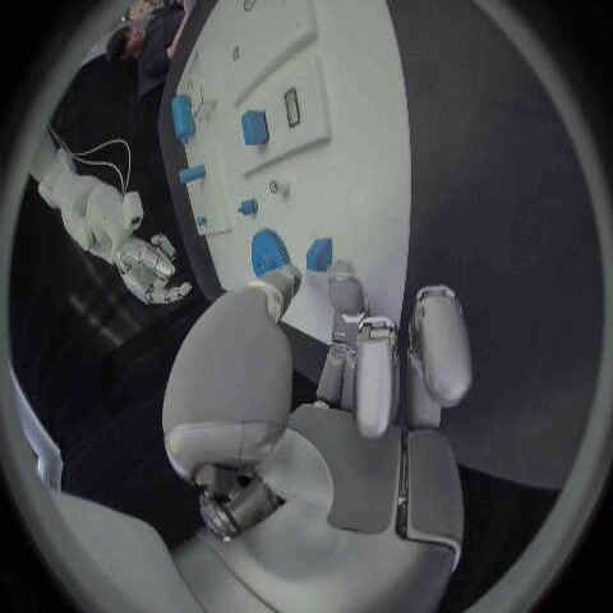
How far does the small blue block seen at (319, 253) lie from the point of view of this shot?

Roughly 129 mm.

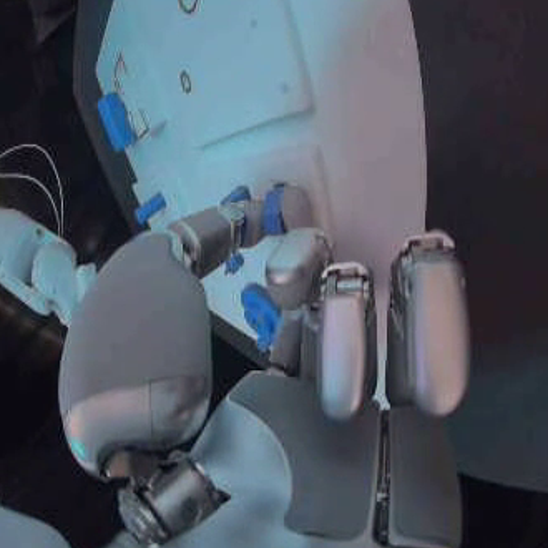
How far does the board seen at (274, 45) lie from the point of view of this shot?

Roughly 82 mm.

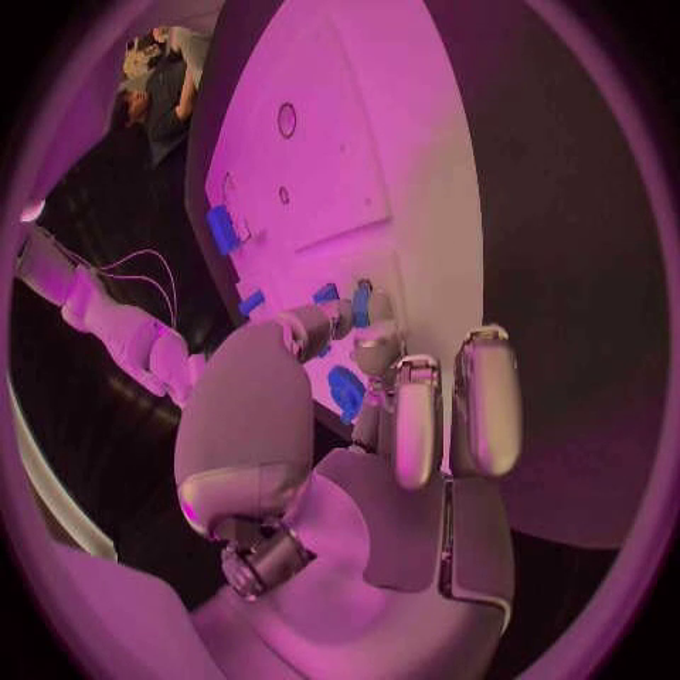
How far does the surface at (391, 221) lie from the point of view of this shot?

Roughly 104 mm.

